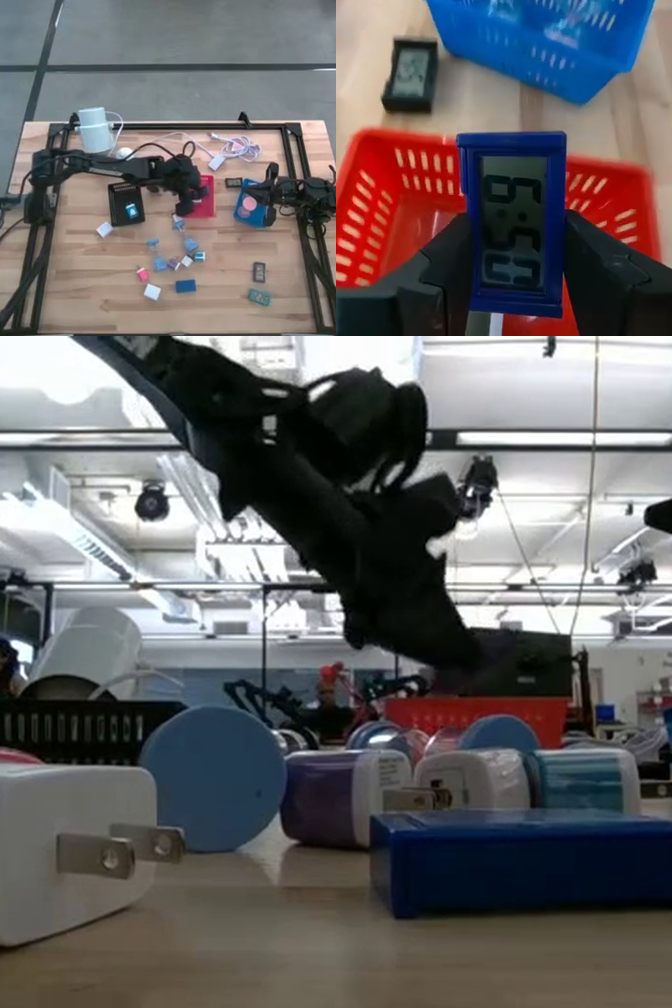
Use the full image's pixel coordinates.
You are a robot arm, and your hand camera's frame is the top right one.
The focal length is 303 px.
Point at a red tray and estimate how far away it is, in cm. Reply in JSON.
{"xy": [376, 200], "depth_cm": 16.7}
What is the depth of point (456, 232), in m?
0.08
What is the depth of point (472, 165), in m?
0.09
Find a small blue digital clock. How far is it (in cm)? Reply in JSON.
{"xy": [511, 219], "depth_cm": 9.5}
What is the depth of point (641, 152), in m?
0.23
